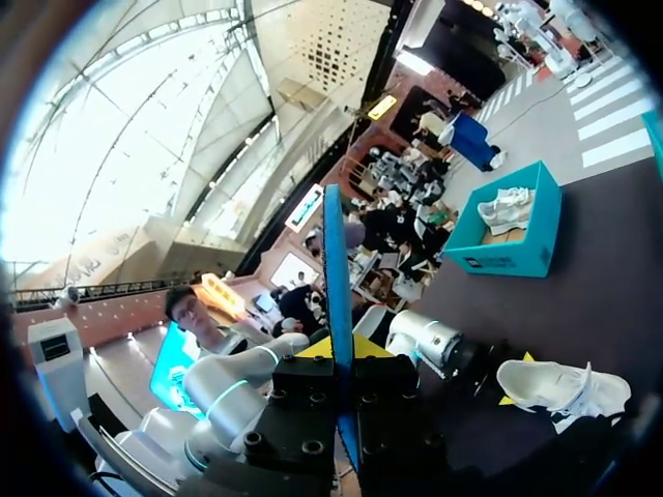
Order point x=183, y=348 and point x=370, y=254 by distance to the camera: which is closest?
Point x=183, y=348 is the nearer one.
which one is more distant point x=310, y=114 or point x=514, y=203
The more distant is point x=310, y=114.
For point x=497, y=188 and point x=173, y=362, which is farther from the camera?
Point x=173, y=362.
